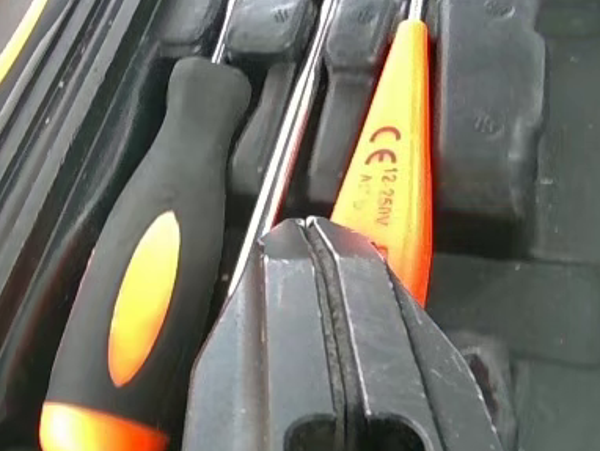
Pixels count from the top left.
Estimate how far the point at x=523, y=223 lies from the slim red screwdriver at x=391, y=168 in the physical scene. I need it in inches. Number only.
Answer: 1.0
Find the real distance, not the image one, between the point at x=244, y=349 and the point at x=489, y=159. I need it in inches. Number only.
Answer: 2.5
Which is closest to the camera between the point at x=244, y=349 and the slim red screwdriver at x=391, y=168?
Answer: point at x=244, y=349
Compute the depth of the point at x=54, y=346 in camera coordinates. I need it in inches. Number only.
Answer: 4.4
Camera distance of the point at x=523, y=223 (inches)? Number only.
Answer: 4.4
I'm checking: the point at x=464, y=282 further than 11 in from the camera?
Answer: no
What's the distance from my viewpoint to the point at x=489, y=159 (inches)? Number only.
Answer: 4.4
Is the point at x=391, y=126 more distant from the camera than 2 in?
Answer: yes
